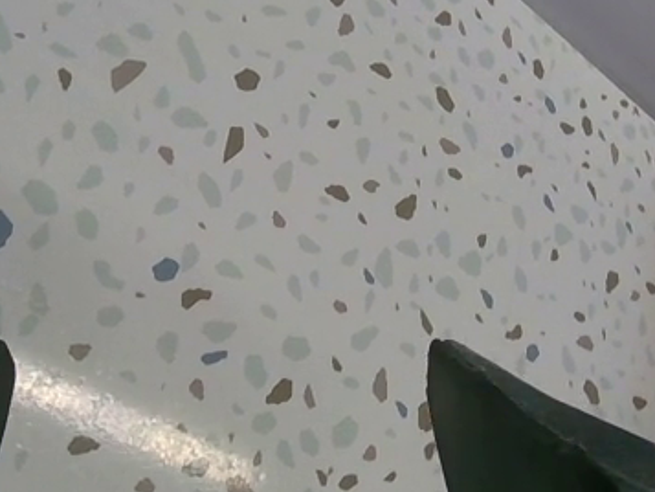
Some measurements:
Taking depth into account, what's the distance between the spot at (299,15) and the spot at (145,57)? about 12.4 cm
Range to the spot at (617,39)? about 68.9 cm
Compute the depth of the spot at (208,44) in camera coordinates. about 42.4 cm
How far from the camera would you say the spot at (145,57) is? about 39.7 cm
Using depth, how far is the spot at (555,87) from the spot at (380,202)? about 24.8 cm
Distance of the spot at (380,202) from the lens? about 48.1 cm
